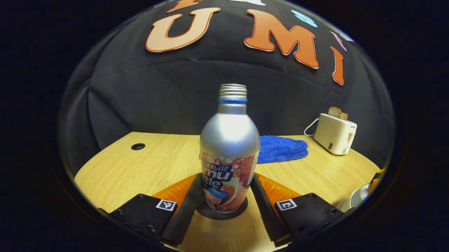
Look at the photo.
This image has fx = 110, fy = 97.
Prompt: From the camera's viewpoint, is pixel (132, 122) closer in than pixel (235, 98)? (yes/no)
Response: No.

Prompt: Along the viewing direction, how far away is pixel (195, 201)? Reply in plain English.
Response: The estimated depth of pixel (195, 201) from the camera is 9.1 centimetres.

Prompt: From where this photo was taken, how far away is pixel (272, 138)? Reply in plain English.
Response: The depth of pixel (272, 138) is 38.8 centimetres.

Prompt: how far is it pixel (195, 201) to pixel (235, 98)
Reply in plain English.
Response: Pixel (235, 98) lies at a distance from pixel (195, 201) of about 12.1 centimetres.

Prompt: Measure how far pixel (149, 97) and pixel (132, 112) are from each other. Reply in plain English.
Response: From pixel (149, 97) to pixel (132, 112) it is 11.7 centimetres.

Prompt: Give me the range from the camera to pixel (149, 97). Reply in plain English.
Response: Pixel (149, 97) sits 34.8 centimetres from the camera.

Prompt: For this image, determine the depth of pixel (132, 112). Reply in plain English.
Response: Looking through the camera, pixel (132, 112) is about 35.8 centimetres away.

